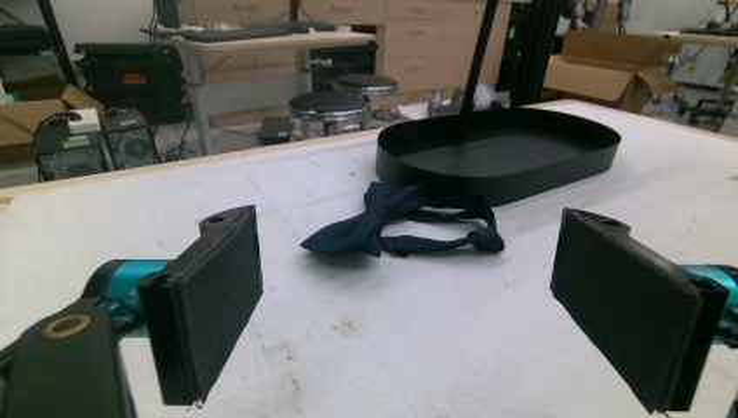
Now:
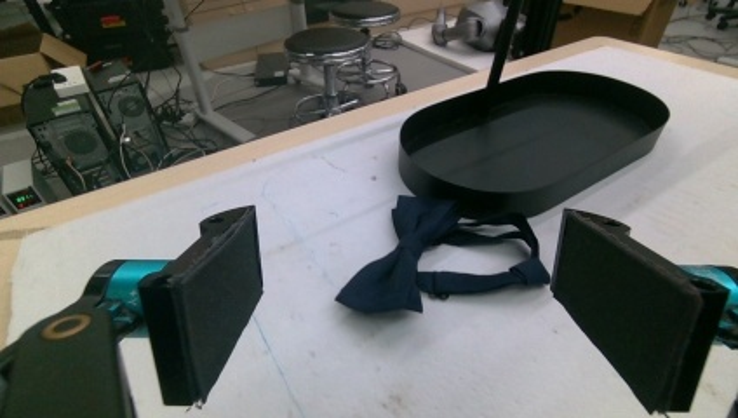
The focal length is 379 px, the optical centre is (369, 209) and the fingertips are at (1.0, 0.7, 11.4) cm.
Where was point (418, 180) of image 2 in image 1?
[391, 171]
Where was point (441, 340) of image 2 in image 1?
[396, 285]
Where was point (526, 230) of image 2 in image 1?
[486, 209]
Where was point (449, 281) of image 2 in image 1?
[410, 242]
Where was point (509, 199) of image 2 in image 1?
[472, 185]
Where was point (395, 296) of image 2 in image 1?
[356, 243]
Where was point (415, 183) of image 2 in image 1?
[387, 174]
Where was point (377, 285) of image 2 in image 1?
[341, 237]
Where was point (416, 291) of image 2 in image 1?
[377, 243]
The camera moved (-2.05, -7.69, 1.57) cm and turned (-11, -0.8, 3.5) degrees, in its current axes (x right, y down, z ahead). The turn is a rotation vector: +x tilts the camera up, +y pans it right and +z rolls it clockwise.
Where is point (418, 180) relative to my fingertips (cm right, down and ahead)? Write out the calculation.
Same point in image 1: (391, 171)
Lens distortion: small
With the camera's turn undone = (391, 171) rotated by (11, 0.8, -3.5) degrees = (393, 94)
Disparity in y = 94 - 180 = -86 px
Pixels from centre = 94 - 209 = -115 px
Depth = (focal length · move down - pixels from centre · move ahead) / disparity = (379 · (-7.69) - (-115) · 1.57) / (-86) = (-2914.51 - (-180.55)) / (-86) = -2733.96 / (-86) = 31.8 cm
Right of the camera = (x - centre x) · depth / focal length = (418 - 369) · 31.8 / 379 = 4.1 cm
Down from the camera = (y - centre y) · depth / focal length = (180 - 209) · 31.8 / 379 = -2.4 cm
From the fingertips = (right, down, depth) - fingertips = (4.1, -2.4, 31.8) - (1.0, 0.7, 11.4) = (3.1, -3.1, 20.4) cm
Between the fingers? no
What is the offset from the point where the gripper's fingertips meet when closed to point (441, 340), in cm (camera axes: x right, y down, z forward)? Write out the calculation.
Same point in image 1: (396, 285)
Lens distortion: small
With the camera's turn undone = (396, 285) rotated by (11, 0.8, -3.5) degrees = (403, 209)
Disparity in y = 209 - 340 = -131 px
Pixels from centre = 209 - 209 = 0 px
Depth = (focal length · move down - pixels from centre · move ahead) / disparity = (379 · (-7.69) - 0 · 1.57) / (-131) = (-2914.51 - 0) / (-131) = -2914.51 / (-131) = 22.2 cm
Right of the camera = (x - centre x) · depth / focal length = (441 - 369) · 22.2 / 379 = 4.2 cm
Down from the camera = (y - centre y) · depth / focal length = (340 - 209) · 22.2 / 379 = 7.7 cm
From the fingertips = (right, down, depth) - fingertips = (4.2, 7.7, 22.2) - (1.0, 0.7, 11.4) = (3.2, 7.0, 10.8) cm
Between the fingers? no
